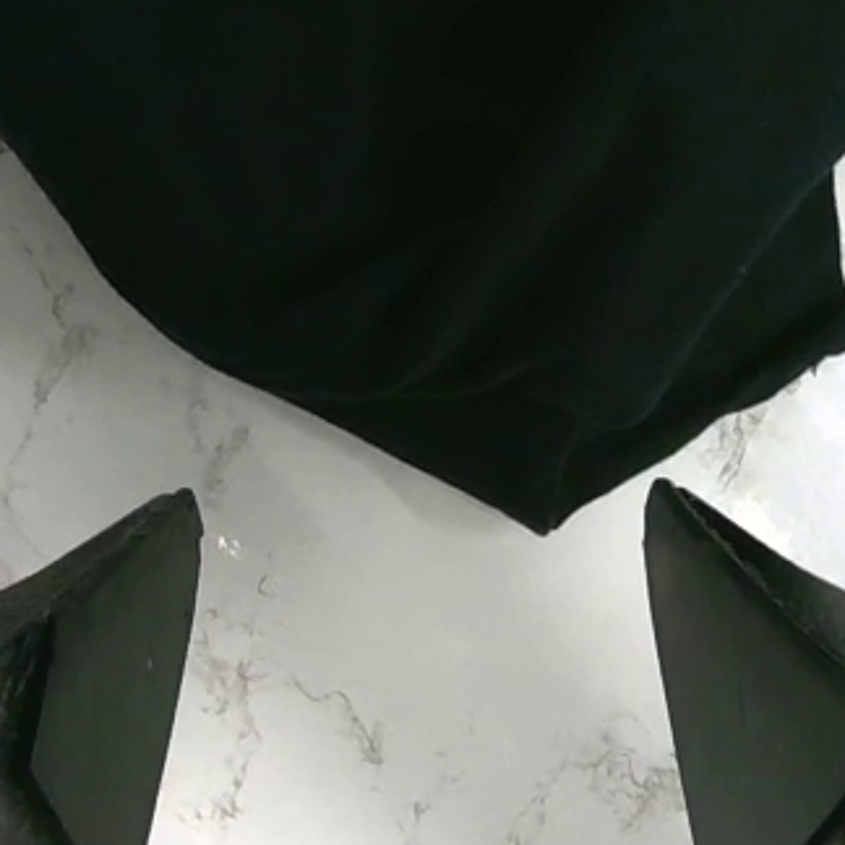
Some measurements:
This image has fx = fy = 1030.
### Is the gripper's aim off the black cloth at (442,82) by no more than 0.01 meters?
No

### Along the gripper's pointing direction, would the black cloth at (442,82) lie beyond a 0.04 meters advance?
Yes

